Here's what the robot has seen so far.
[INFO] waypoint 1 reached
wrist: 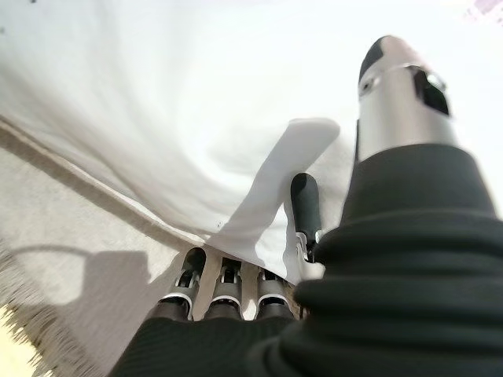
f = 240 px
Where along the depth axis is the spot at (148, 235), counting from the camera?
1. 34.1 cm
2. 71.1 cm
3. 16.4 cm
3. 16.4 cm
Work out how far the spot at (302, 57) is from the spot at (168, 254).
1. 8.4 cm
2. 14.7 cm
2. 14.7 cm
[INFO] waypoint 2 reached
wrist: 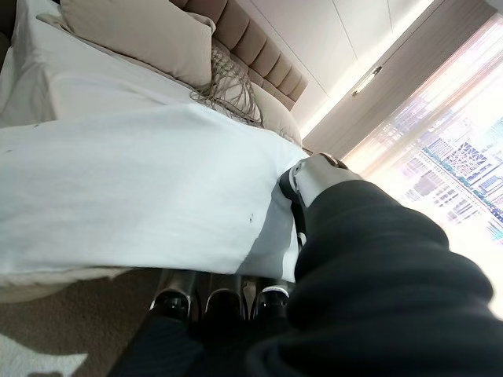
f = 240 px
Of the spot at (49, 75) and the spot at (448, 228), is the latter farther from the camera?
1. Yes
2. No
1. Yes
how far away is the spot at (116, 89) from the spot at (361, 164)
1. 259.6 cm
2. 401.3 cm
1. 259.6 cm
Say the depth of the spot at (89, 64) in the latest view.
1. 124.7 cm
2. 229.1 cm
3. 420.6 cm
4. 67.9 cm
4. 67.9 cm
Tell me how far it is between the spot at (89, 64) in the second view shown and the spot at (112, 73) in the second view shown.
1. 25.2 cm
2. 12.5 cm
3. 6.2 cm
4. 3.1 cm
3. 6.2 cm
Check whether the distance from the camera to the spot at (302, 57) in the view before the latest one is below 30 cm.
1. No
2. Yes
2. Yes
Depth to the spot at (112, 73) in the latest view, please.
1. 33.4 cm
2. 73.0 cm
2. 73.0 cm
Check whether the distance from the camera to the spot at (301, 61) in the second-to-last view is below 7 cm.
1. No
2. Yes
1. No
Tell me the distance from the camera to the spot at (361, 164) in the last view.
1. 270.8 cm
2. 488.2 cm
1. 270.8 cm
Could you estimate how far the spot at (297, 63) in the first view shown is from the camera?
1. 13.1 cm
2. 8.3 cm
1. 13.1 cm
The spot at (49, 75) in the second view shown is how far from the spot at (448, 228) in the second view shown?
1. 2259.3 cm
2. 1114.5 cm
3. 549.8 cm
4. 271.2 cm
4. 271.2 cm
